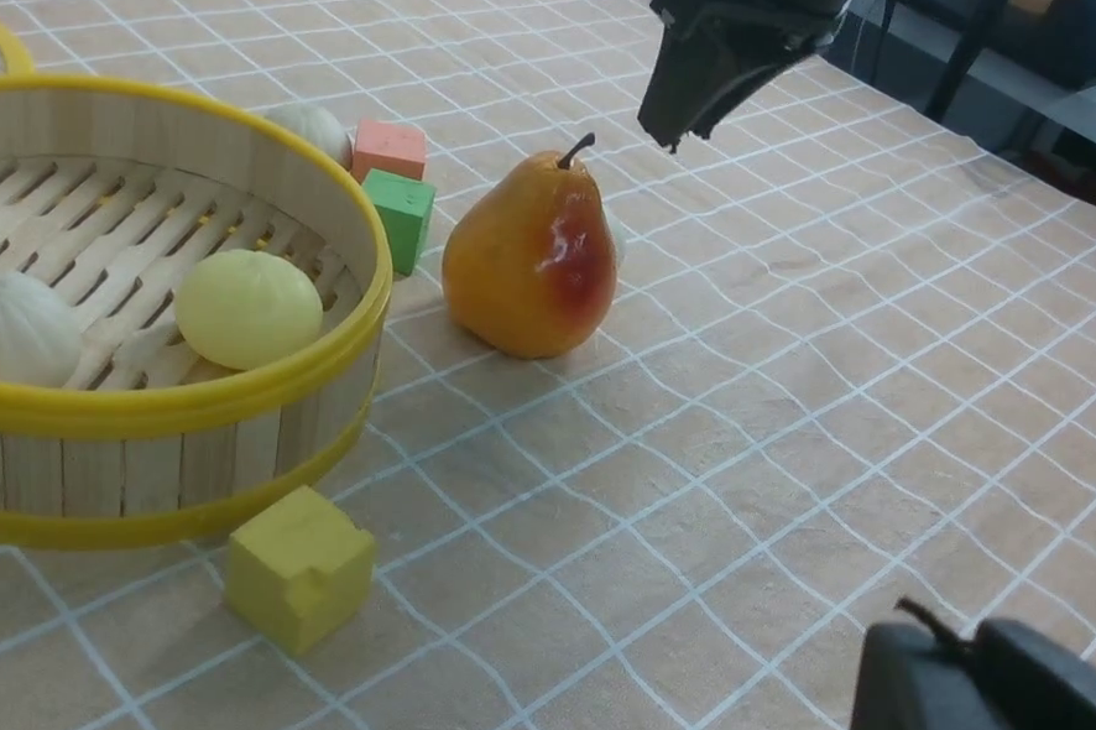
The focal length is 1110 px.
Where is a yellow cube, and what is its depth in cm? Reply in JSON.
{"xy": [298, 562], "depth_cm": 36.4}
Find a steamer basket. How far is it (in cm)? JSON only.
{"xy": [73, 178], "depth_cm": 49.7}
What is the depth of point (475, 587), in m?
0.428
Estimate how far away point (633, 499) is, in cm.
49.3
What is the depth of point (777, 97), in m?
0.947
